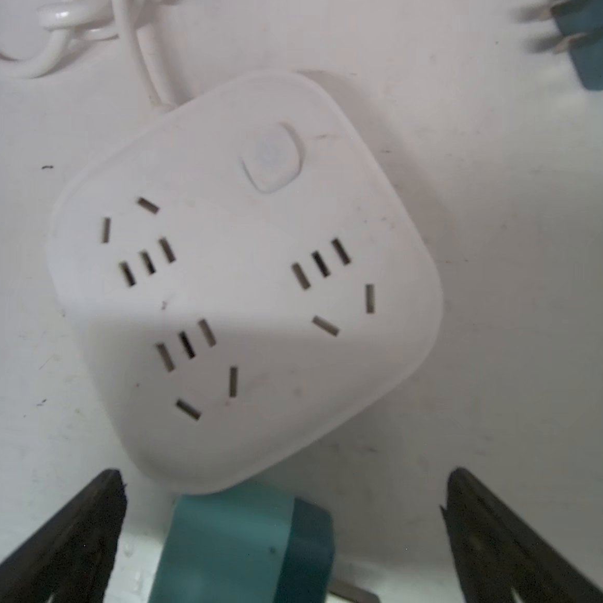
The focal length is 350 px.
Question: Exercise: find the lateral displacement from the fingertips to the white square socket at column 247, row 282. Report lengths in cm. Reply in plain English.
Answer: Roughly 0.9 centimetres to the left for the white square socket at column 247, row 282.

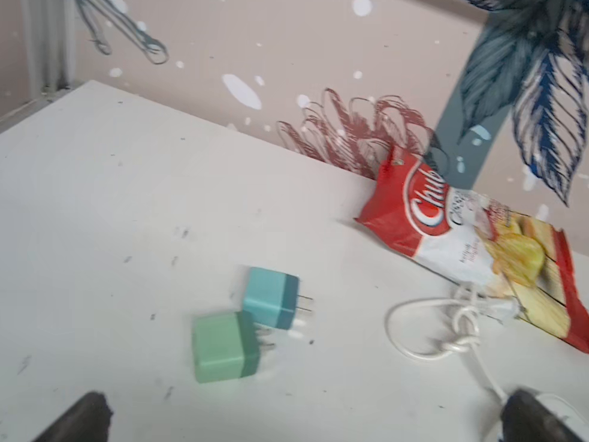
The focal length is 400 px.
Question: Exercise: find the lateral displacement from the fingertips to the green plug at column 224, row 346. Report lengths in cm. Reply in plain English.
Answer: Roughly 5.5 centimetres to the left for the green plug at column 224, row 346.

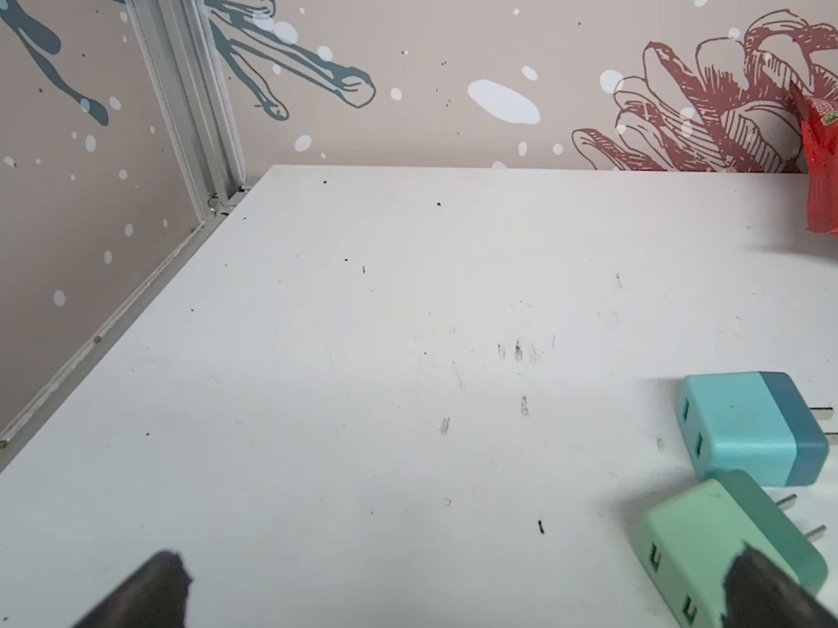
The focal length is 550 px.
Question: Exercise: find the lateral displacement from the fingertips to the green adapter at column 682, row 559. Report lengths in cm. Reply in plain English.
Answer: Roughly 7.8 centimetres to the right for the green adapter at column 682, row 559.

